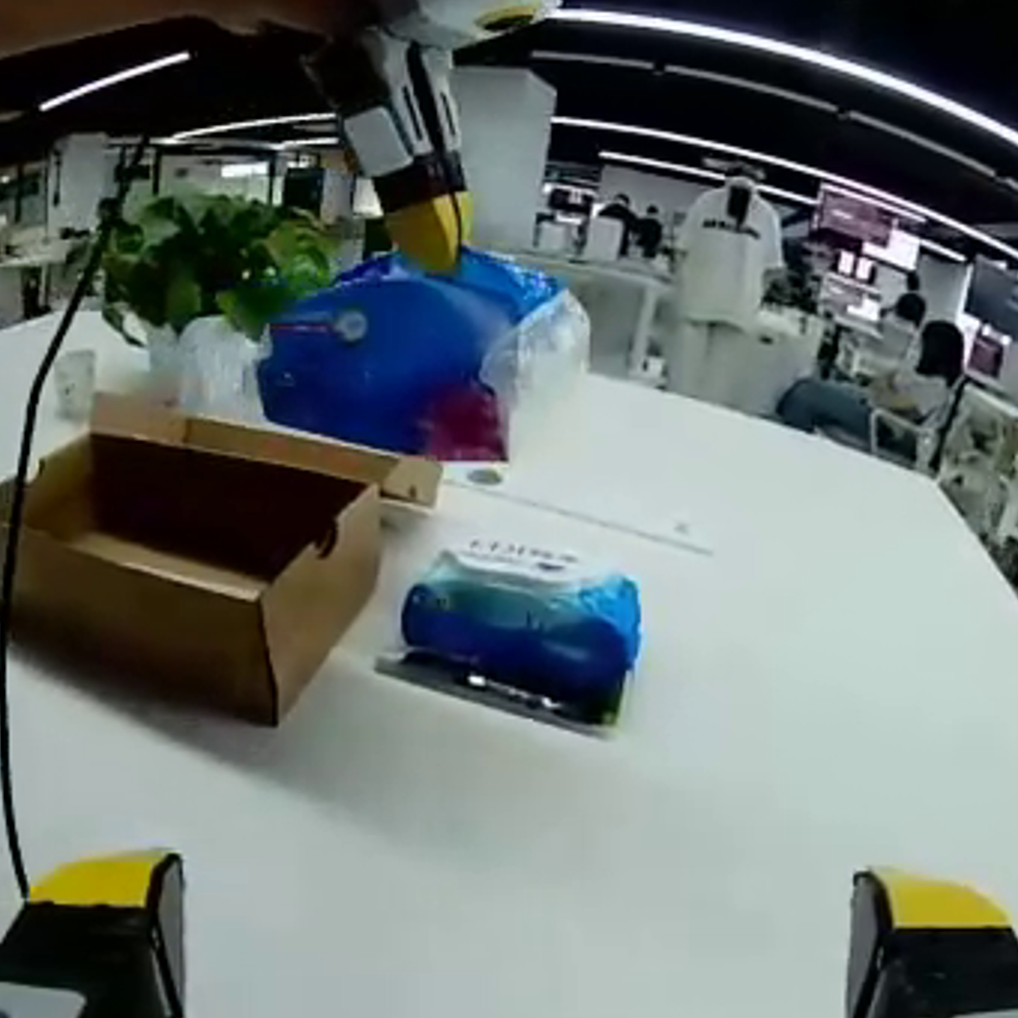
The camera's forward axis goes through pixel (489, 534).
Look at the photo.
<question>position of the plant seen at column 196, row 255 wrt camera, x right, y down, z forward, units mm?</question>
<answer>(-384, -389, 625)</answer>
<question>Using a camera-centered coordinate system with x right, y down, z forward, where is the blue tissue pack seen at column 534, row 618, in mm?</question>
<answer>(12, 25, 380)</answer>
